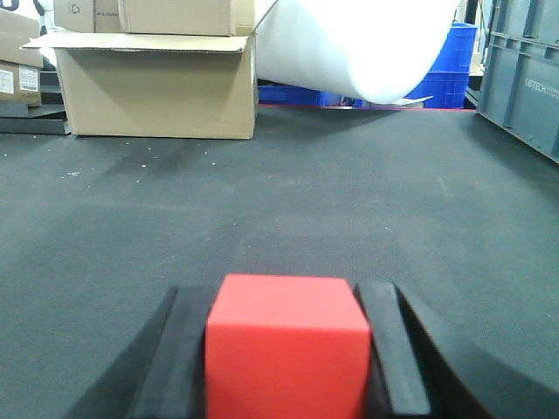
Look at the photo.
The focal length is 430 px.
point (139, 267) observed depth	22.9 in.
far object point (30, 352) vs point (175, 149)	Point (175, 149).
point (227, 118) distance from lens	41.5 in.
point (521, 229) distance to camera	26.6 in.
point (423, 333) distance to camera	3.4 in.
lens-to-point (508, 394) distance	2.6 in.
